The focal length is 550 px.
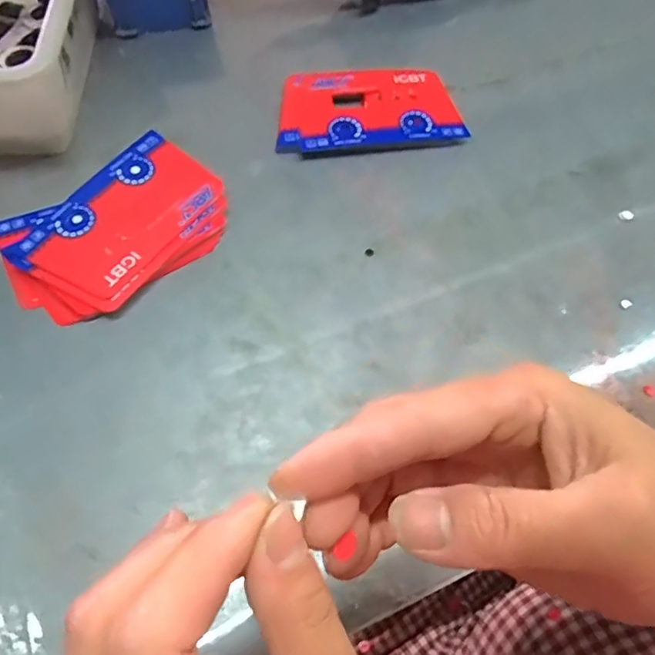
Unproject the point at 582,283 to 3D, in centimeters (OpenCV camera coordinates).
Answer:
(18.8, -3.2, 40.3)

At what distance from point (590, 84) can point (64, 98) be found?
49.2 centimetres

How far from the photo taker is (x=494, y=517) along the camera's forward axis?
14.5 cm

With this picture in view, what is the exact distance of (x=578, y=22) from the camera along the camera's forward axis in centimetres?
59.6

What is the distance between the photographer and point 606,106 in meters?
0.52

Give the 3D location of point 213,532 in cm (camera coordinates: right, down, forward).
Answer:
(-2.9, 5.2, 13.8)

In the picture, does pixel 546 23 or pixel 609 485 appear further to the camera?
pixel 546 23

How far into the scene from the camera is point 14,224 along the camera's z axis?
0.42 meters

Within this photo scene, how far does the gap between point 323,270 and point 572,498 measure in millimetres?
284

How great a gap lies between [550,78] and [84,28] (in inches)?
17.87

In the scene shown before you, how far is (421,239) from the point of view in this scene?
0.42 meters

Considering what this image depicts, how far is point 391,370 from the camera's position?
1.199ft

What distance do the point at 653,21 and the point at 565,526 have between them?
2.071 ft

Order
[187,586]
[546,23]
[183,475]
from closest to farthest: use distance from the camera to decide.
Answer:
[187,586]
[183,475]
[546,23]

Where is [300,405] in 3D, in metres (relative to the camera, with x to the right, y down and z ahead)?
(-0.017, 0.051, 0.354)

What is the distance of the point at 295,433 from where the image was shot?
1.137ft

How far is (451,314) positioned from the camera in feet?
1.27

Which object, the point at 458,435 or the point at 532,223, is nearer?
the point at 458,435

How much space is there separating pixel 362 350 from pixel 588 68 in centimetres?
42.1

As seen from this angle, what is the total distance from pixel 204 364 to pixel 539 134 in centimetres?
35.5

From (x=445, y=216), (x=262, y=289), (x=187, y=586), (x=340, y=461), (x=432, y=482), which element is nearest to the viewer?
(x=187, y=586)

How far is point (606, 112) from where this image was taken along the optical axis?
51.6 cm
